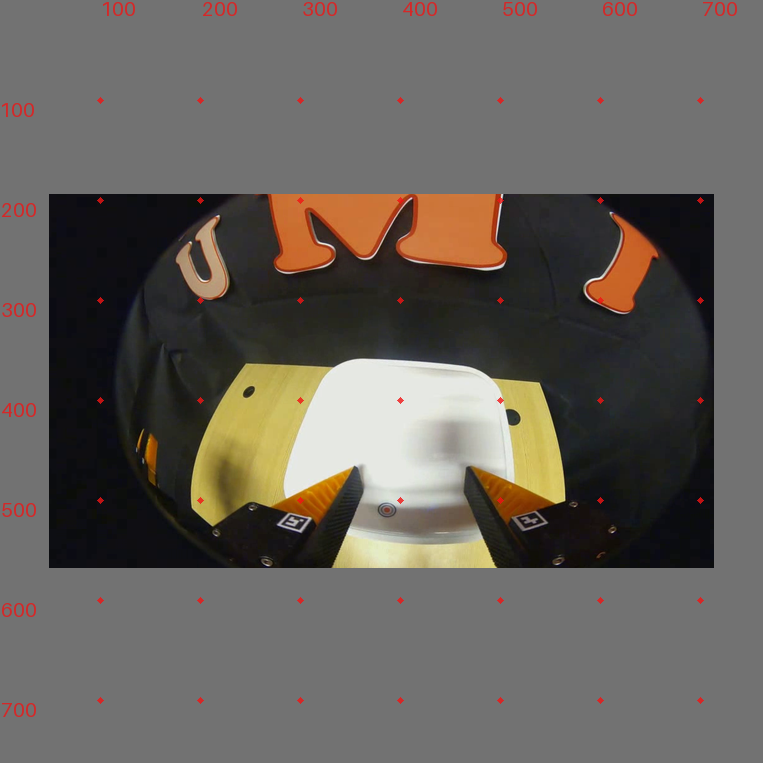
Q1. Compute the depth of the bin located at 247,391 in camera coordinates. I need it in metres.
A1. ~0.604 meters.

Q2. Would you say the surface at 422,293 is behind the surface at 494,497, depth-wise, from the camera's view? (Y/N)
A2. Y.

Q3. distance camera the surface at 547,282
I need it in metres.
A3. ~0.186 meters.

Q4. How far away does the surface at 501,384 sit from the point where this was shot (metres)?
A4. ~0.507 meters.

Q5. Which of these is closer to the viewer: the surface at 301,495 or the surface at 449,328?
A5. The surface at 301,495.

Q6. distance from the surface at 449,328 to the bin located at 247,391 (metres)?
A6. ~0.674 meters.

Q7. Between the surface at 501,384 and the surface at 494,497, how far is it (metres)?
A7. ~0.512 meters.

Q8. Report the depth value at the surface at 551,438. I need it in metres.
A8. ~0.370 meters.

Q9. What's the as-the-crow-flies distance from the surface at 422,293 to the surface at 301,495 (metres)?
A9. ~0.317 meters.

